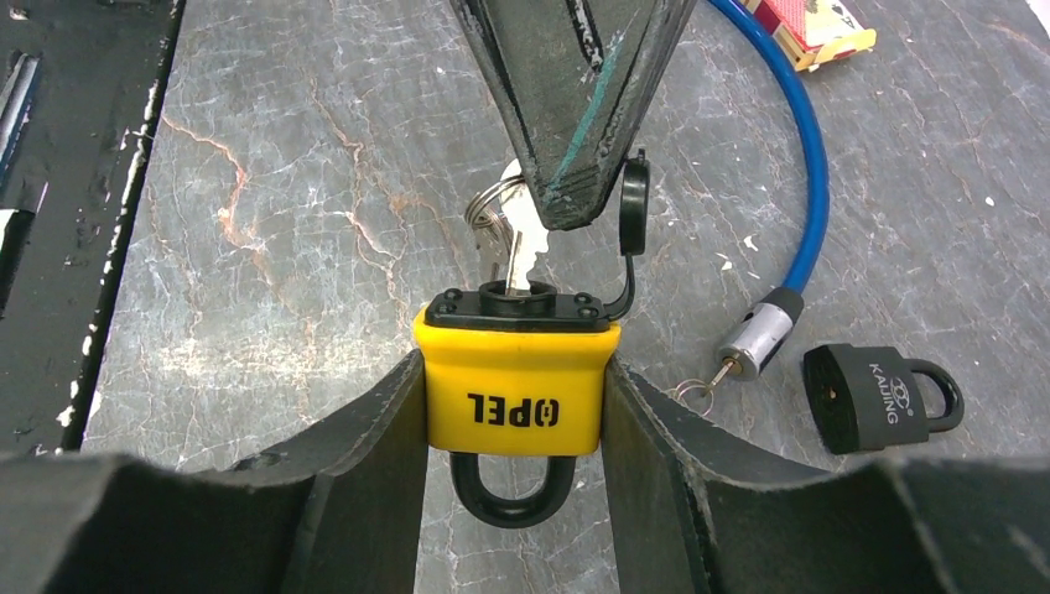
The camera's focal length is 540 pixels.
If someone denied that the black lock at (862, 386) is farther from the camera than the yellow lock at (515, 383), would they be wrong or right?

wrong

A list sorted from nearest to farthest from the camera puts the yellow lock at (515, 383) before the black lock at (862, 386). Is that order wrong or correct?

correct

Viewed from the camera, which direction does the yellow lock at (515, 383) move if it trades places with the black lock at (862, 386): right or left?

right

If the hand sits mid-frame, which side of it, right or left, has more room to spare because of the black lock at (862, 386)?

left

